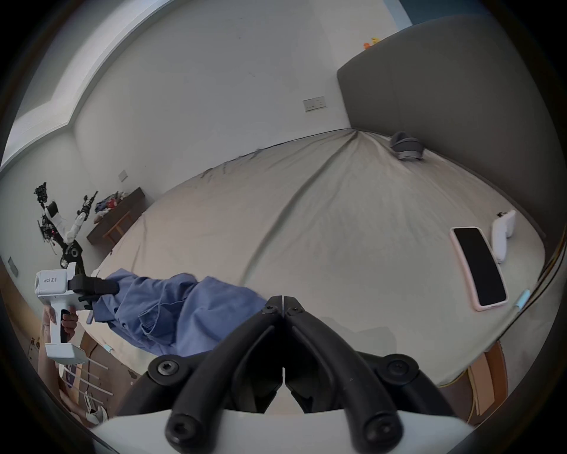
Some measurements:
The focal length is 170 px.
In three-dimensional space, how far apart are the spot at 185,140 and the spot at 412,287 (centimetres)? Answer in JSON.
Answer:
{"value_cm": 172}
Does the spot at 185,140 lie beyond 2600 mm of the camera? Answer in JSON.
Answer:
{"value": false}
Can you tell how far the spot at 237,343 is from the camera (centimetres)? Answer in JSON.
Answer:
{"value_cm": 6}
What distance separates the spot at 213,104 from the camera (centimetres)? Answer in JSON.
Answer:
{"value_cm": 105}
